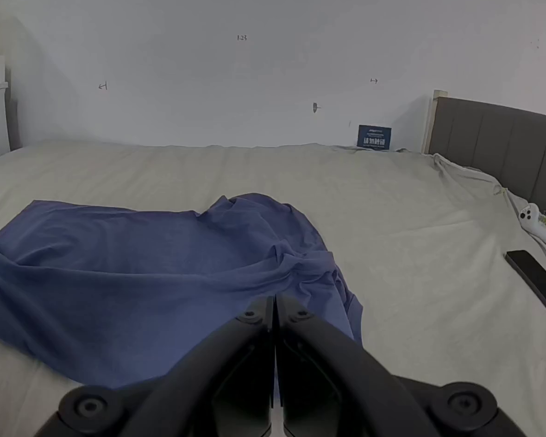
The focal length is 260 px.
What's the straight distance from the spot at pixel (x=194, y=313) over to the spot at pixel (x=145, y=387)? In metres, please. Round it. Number only. 0.24
Tell me by how much the spot at pixel (x=296, y=183) is farther from the camera than the spot at pixel (x=145, y=387). In metres, please. Round it. Number only. 0.61
The spot at pixel (x=134, y=182) is how far from the spot at pixel (x=367, y=54)? In metres, please. Round it. Number only. 1.06
Which is closer to the camera if you compare the spot at pixel (x=438, y=60) and the spot at pixel (x=194, y=313)? spot at pixel (x=194, y=313)
Check which of the spot at pixel (x=367, y=54) and the spot at pixel (x=134, y=182) is farther from the camera. spot at pixel (x=367, y=54)
